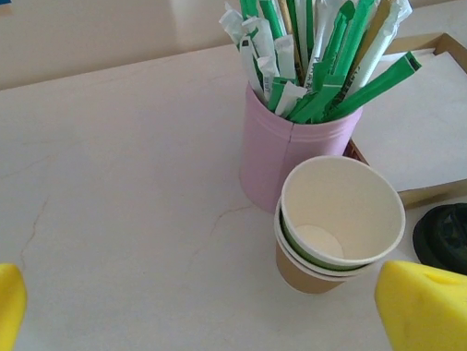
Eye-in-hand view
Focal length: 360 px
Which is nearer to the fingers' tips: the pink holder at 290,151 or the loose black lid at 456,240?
pink holder
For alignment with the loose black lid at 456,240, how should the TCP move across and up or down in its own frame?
right by 25.0 cm, then down by 15.9 cm
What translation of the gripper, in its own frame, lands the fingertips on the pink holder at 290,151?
right by 8.1 cm, then down by 6.9 cm, then forward by 21.4 cm
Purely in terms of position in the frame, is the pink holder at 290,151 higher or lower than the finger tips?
higher
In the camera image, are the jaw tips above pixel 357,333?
yes
